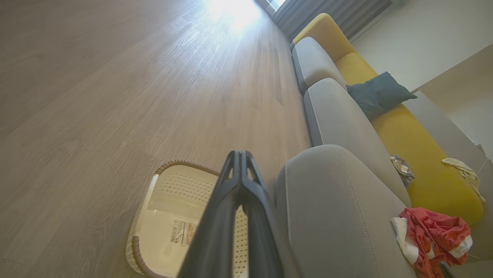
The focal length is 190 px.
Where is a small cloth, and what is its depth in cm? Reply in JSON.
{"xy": [399, 163], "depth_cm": 117.2}
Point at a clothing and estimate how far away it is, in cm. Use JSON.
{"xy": [435, 242], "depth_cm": 45.9}
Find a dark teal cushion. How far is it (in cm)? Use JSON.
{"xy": [377, 95], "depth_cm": 166.2}
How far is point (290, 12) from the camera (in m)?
2.999
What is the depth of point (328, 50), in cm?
256.7
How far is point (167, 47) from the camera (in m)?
0.853
